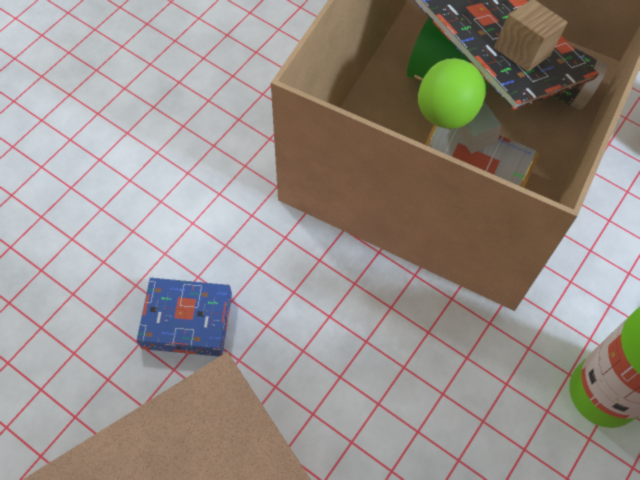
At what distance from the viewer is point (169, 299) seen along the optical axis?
0.82 metres

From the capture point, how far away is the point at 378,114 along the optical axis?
3.173 feet

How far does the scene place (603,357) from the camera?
0.72m

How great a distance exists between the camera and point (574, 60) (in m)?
0.85

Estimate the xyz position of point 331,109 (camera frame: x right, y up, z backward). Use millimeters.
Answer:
(11, 119, -704)

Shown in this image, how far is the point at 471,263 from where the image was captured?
0.81 meters

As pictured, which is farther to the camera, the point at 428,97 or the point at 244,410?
the point at 428,97

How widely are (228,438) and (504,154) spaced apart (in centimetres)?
43.1

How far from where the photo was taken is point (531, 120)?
96.7 cm

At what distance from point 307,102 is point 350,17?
17.9 cm

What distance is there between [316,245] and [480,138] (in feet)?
0.72

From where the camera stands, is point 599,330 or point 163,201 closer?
point 599,330

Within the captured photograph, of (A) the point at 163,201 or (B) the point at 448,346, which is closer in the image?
(B) the point at 448,346

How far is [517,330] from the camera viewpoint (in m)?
0.84

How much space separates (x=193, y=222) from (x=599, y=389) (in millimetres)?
474

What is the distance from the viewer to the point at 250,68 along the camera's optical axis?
1.00 m

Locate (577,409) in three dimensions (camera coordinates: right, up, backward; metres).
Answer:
(0.269, -0.177, -0.804)

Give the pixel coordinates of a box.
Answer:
(185, 317)
